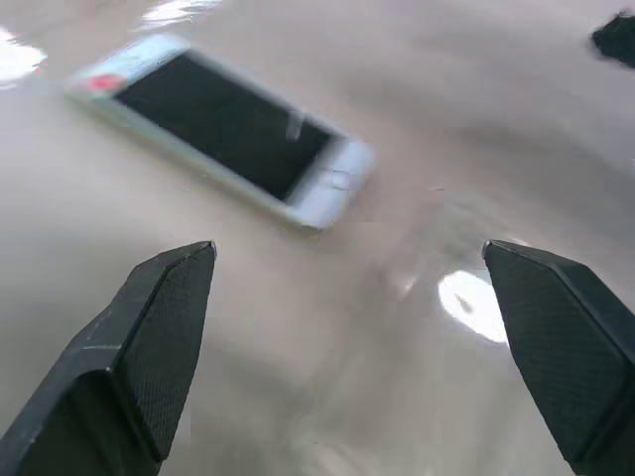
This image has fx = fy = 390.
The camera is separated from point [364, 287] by 14.3 cm.
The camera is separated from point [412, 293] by 14.6 cm.
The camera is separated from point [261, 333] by 12.0 cm.
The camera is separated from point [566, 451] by 6.8 cm.
